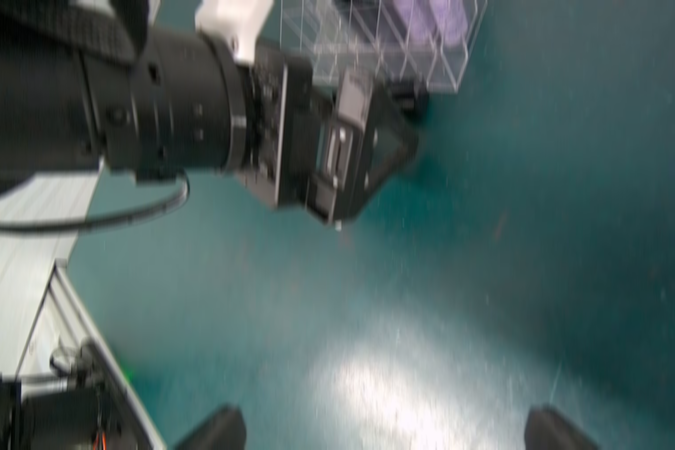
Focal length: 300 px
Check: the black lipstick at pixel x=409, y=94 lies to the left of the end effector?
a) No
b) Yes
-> a
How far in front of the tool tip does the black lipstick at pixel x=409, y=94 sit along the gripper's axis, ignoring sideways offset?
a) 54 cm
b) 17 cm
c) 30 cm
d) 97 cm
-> b
